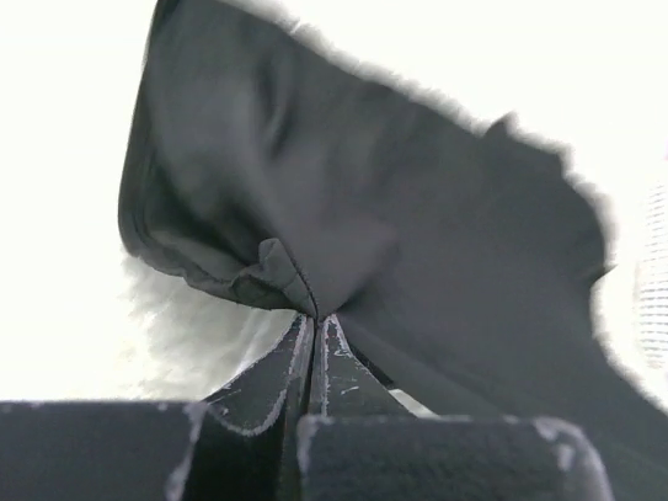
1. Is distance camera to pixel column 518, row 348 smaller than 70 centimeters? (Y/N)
Y
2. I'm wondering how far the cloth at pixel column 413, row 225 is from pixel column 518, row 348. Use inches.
5.9 inches
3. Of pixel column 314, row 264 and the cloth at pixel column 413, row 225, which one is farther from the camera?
the cloth at pixel column 413, row 225
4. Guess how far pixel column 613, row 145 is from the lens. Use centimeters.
66.7 centimeters
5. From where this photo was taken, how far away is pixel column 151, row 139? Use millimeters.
346 millimeters
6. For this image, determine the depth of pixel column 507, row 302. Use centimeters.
46.2 centimeters
